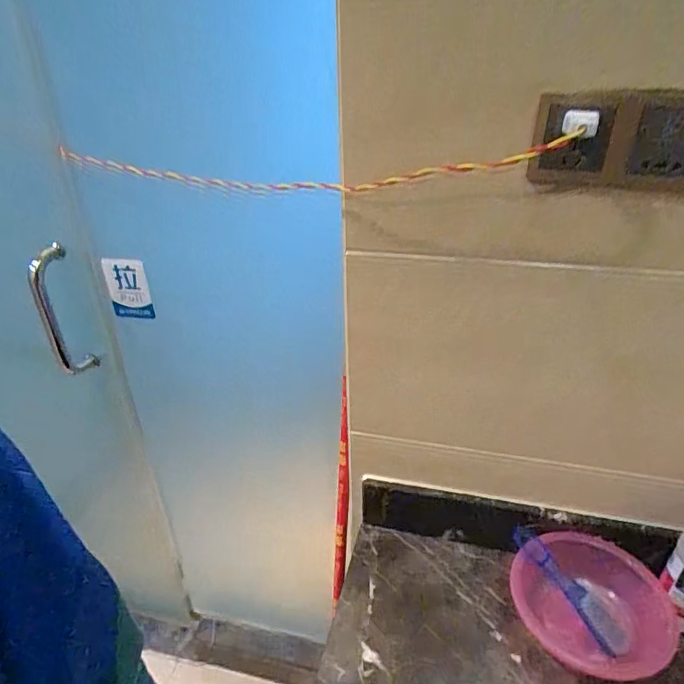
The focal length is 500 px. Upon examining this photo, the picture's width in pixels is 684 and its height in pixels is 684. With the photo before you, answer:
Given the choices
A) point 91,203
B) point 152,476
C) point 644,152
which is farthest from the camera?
point 152,476

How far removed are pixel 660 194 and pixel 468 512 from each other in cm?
52.1

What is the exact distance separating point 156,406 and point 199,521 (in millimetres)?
371

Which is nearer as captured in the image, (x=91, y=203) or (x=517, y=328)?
(x=517, y=328)

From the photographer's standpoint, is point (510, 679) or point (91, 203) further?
point (91, 203)

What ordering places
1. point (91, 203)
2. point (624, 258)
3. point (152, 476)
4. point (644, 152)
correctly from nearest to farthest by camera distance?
point (644, 152) < point (624, 258) < point (91, 203) < point (152, 476)

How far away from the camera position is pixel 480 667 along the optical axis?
66.3cm

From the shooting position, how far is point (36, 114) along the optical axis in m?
0.78

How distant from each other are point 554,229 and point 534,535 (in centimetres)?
45.1

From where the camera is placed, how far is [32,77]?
2.452 ft

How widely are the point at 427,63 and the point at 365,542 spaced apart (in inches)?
27.45

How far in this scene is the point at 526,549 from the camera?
2.399 feet

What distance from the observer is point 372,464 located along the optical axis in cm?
81.9

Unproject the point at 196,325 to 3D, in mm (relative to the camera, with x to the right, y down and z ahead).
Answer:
(-264, -29, 914)

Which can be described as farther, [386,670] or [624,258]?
[386,670]

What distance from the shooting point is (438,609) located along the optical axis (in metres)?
0.73

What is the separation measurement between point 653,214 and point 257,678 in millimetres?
1336

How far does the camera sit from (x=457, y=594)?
752 millimetres

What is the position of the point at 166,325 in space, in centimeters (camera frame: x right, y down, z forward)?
(-31.8, -2.9, 91.3)

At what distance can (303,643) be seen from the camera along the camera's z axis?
4.094ft

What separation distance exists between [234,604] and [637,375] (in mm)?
1109

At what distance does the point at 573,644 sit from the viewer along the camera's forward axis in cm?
66.2

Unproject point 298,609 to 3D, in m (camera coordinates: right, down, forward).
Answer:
(-0.109, 0.665, 1.256)
